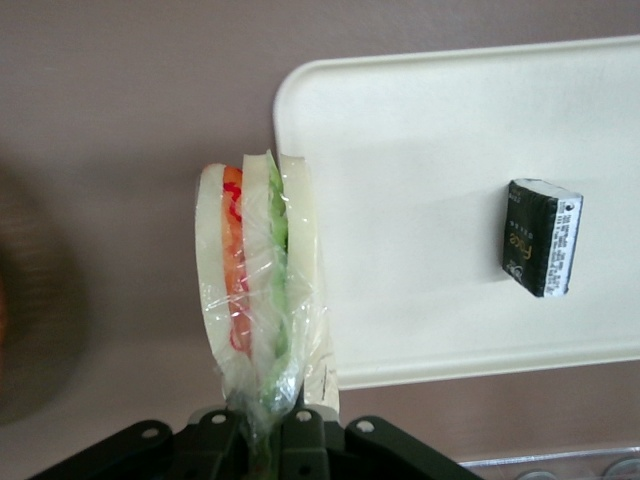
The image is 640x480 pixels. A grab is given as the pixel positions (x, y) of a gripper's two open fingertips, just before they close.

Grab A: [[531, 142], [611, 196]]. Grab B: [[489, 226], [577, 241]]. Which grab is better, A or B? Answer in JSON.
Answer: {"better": "B", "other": "slips"}

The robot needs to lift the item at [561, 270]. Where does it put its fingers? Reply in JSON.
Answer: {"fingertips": [[491, 216], [577, 250]]}

